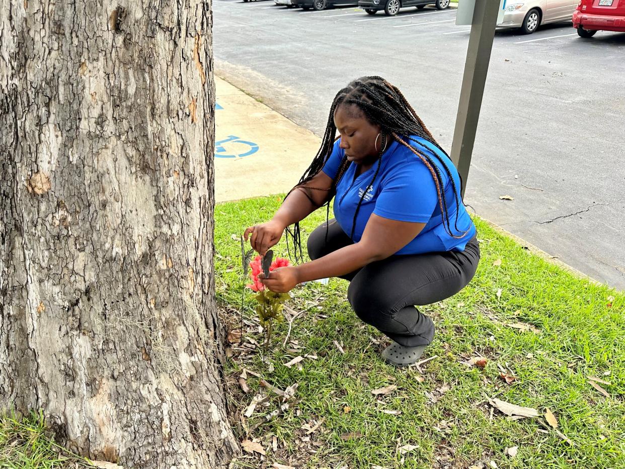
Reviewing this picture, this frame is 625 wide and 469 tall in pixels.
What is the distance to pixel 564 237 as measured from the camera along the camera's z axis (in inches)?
168

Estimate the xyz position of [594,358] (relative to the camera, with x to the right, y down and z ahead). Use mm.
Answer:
(1451, 637, 2773)

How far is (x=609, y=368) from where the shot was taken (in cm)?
271

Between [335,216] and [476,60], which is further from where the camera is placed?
[476,60]

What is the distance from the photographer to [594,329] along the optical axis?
298 centimetres

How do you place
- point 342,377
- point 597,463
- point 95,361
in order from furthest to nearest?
point 342,377 > point 597,463 > point 95,361

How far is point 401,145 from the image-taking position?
2.37 m

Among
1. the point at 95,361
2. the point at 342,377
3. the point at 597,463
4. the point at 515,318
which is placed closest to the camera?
the point at 95,361

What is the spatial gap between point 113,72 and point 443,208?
149 centimetres

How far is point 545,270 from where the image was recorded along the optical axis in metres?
3.62

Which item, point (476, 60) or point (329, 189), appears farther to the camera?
point (476, 60)

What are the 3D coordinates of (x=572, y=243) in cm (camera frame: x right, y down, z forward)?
(202, 7, 417)

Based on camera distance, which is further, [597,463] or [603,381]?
[603,381]

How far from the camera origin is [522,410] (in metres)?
2.45

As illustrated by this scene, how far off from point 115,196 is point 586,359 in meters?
2.41

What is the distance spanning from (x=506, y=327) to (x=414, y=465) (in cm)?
117

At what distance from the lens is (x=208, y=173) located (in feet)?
6.66

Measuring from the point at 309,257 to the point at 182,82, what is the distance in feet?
5.62

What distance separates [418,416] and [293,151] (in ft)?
13.3

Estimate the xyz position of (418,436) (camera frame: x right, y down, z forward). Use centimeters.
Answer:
(46, 87, 231)

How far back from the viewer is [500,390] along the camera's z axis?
2580 millimetres

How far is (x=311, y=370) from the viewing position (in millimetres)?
2639

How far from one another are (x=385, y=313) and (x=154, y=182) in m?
1.27
